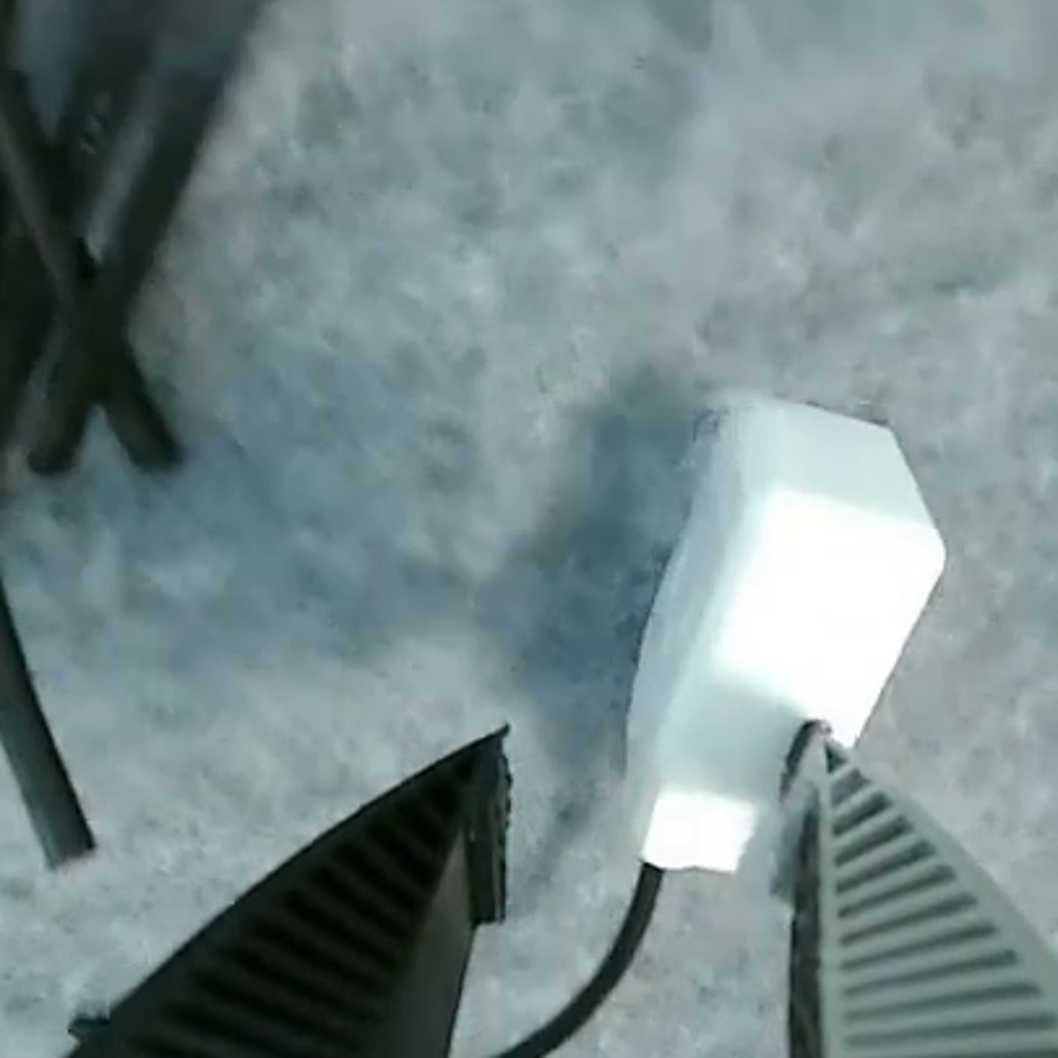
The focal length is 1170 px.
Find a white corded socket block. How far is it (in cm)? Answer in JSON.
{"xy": [809, 558], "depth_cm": 12.7}
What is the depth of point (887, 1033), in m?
0.087
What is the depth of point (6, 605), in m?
0.146
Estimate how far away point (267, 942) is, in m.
0.097
